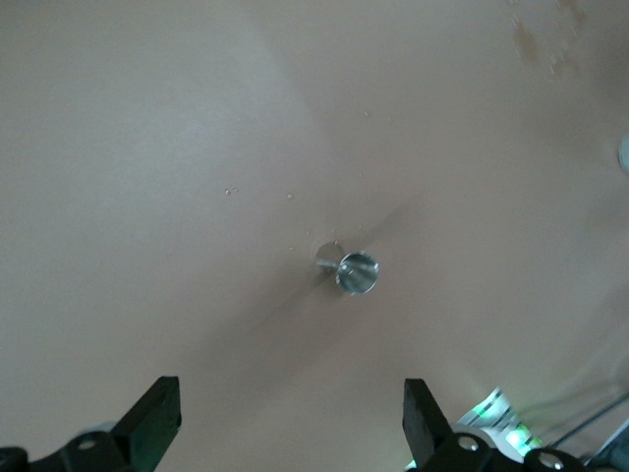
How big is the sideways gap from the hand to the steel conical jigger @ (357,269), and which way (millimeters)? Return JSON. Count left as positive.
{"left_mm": -62}
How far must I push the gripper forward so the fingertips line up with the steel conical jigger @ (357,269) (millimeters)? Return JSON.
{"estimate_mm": 353}
